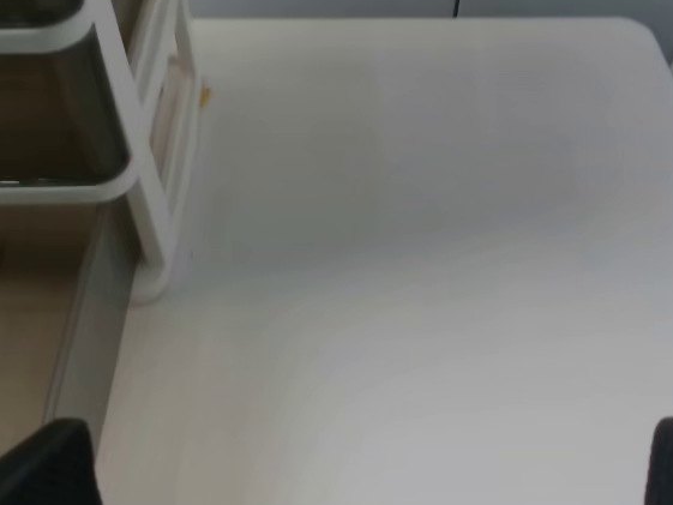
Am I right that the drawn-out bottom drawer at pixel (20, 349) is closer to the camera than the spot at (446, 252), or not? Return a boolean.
True
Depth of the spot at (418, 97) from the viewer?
About 570 mm.
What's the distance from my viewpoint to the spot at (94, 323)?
About 380 mm.
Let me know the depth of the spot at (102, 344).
About 399 mm.
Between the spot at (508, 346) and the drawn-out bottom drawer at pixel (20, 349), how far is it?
About 281 mm.
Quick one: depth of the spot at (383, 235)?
About 487 mm.
